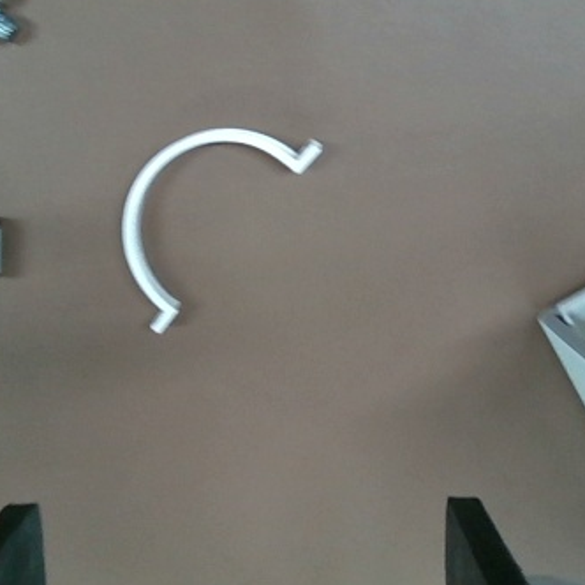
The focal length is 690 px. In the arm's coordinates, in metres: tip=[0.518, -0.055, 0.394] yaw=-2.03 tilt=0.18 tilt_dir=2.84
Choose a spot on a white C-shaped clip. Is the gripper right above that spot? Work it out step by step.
White C-shaped clip: at (295, 161)
Going straight down, the gripper lands at: (262, 201)
Gap right in the picture ≈ 0.027 m
Gap up in the picture ≈ 0.033 m
Picture right, in the arm's axes = (cos(yaw), sin(yaw)) = (cos(-2.03), sin(-2.03)) = (-0.443, -0.896)
Picture up, in the arm's axes = (-sin(yaw), cos(yaw)) = (0.896, -0.443)
Move = gap right × picture right + gap up × picture up = 0.027 × (-0.443, -0.896) + 0.033 × (0.896, -0.443) = (0.018, -0.039) m
Goal = tip + move = (0.518, -0.055) + (0.018, -0.039) = (0.536, -0.094) m
Distance to move = √(0.018² + (-0.039)²) = 0.043 m
Lined up (within 0.02 m)? 0.043 ≥ 0.02, so no
